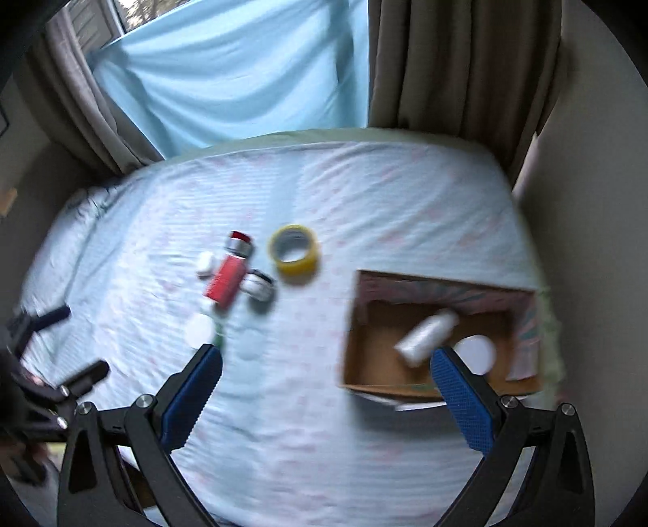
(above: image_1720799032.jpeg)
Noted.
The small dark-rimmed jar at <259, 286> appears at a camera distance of 45.0 cm.
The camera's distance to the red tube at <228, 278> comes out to 47.4 cm.
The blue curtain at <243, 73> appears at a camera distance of 67.3 cm.
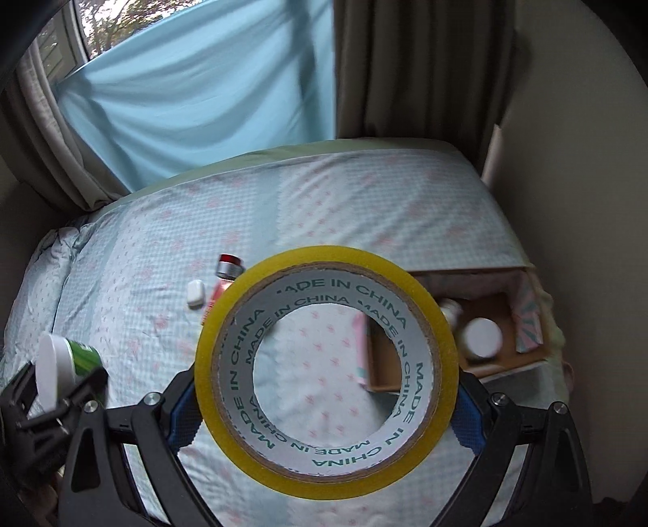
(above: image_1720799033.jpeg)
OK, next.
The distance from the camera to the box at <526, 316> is 33.6 cm.
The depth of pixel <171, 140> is 80.4 cm.
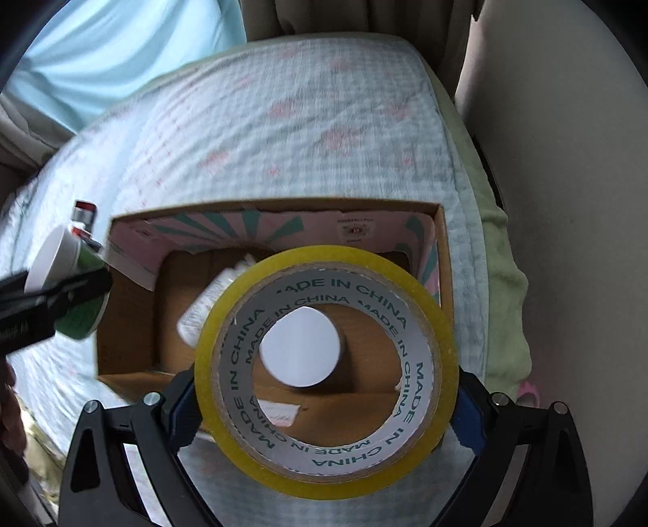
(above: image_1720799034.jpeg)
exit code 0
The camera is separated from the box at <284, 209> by 16.9 cm.
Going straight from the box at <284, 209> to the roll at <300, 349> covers 10.9 cm.
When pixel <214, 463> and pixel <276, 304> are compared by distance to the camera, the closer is pixel <276, 304>.
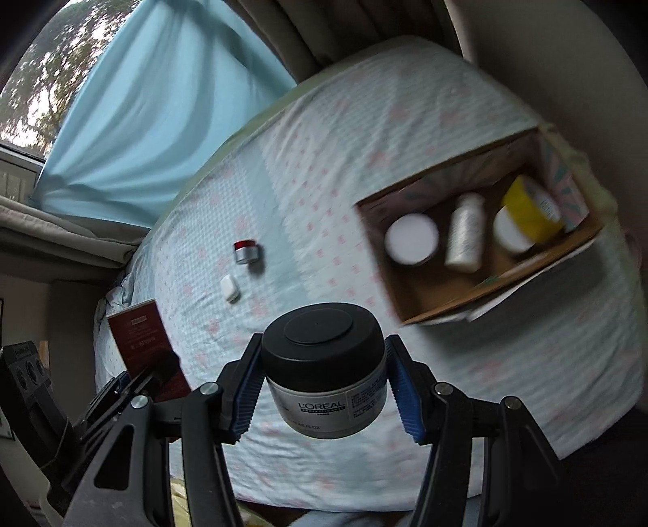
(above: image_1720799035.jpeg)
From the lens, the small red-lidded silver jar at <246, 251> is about 49.5 cm away.
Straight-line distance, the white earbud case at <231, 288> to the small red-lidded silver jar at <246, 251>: 9.8 cm.
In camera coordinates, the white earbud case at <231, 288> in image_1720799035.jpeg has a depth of 53.1 cm.
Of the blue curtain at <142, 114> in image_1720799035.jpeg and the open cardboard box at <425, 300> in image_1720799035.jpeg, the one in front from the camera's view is the open cardboard box.
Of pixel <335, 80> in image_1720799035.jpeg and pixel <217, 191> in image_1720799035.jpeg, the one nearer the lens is pixel <335, 80> in image_1720799035.jpeg.
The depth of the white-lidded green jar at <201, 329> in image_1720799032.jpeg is 41.9 cm.
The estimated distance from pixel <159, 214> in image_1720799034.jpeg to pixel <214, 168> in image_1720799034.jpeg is 14.6 cm.
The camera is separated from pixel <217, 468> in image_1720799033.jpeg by 31.8 cm.
